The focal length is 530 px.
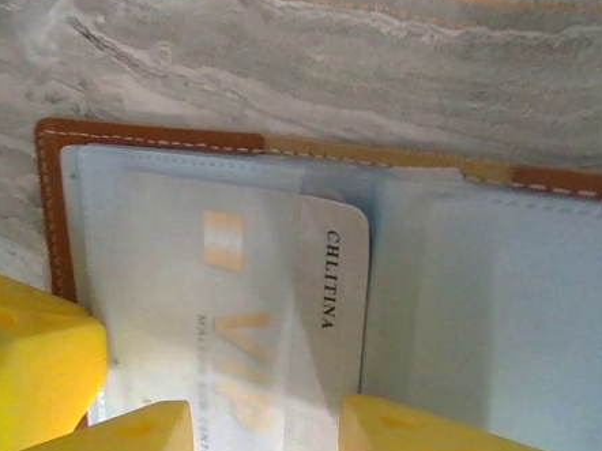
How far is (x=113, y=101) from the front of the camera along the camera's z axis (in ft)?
0.367

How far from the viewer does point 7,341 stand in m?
0.088

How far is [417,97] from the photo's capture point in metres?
0.089

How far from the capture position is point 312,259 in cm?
9.5

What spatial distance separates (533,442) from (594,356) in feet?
0.063

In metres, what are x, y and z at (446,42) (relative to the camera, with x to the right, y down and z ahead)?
(0.023, -0.029, 0.085)

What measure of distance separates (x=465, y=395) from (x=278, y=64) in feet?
0.220

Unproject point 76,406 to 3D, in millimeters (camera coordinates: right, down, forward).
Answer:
(-48, 39, 110)

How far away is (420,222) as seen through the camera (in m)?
0.088

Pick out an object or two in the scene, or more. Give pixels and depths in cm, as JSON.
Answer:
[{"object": "card holder", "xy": [56, 207], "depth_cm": 12.3}, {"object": "pale silvery credit card", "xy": [259, 304], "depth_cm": 10.2}]

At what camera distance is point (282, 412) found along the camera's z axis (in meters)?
0.106

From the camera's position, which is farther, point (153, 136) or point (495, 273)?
point (153, 136)

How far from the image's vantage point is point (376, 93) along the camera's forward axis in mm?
91

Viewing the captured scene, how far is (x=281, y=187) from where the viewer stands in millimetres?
95

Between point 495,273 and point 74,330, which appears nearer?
point 495,273

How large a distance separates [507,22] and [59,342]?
97 millimetres
